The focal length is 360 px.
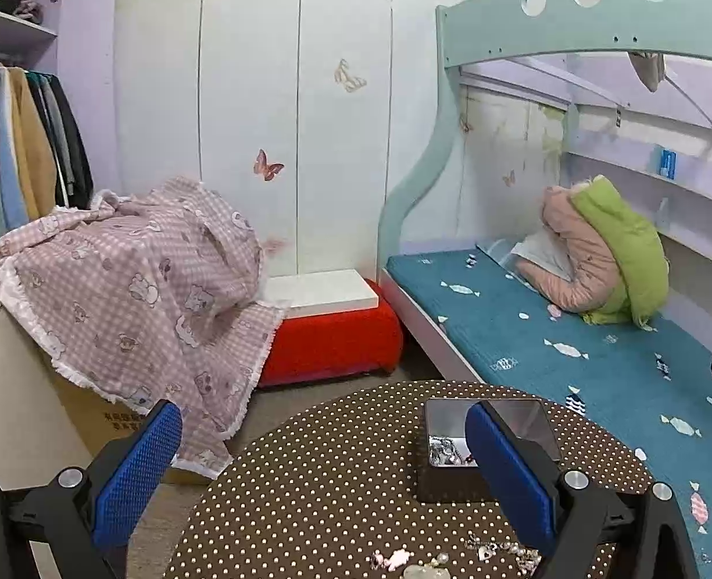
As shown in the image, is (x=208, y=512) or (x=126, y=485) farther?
(x=208, y=512)

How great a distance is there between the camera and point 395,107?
1407 mm

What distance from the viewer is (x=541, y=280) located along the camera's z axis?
4.512ft

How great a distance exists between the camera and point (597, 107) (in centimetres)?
144.9

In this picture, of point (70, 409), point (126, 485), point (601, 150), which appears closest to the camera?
point (126, 485)

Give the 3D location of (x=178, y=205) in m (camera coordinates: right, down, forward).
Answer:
(-0.538, -0.262, 0.974)

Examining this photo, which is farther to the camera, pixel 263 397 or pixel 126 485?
pixel 263 397

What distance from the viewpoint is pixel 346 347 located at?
55.55 inches

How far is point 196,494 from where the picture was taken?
947mm

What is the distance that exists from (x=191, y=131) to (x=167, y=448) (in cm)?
142.4

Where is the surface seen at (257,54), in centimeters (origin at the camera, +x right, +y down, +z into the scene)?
(-36.3, -93.3, 115.1)

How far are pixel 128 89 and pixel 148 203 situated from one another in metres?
0.566

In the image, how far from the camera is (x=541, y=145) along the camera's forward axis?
5.490 feet

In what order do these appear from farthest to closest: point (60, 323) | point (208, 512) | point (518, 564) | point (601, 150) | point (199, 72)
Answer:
point (601, 150) → point (199, 72) → point (60, 323) → point (208, 512) → point (518, 564)

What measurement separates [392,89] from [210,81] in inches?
29.84

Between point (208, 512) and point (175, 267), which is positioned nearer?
point (208, 512)

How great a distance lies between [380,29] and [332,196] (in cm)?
79.5

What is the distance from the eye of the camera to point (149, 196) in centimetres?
104.2

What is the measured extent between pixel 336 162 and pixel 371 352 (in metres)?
0.809

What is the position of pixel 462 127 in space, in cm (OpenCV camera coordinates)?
(51.9, -76.5, 152.2)

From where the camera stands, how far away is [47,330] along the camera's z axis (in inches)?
24.82

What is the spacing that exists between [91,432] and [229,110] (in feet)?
4.153

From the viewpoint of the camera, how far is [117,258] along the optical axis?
0.630 m
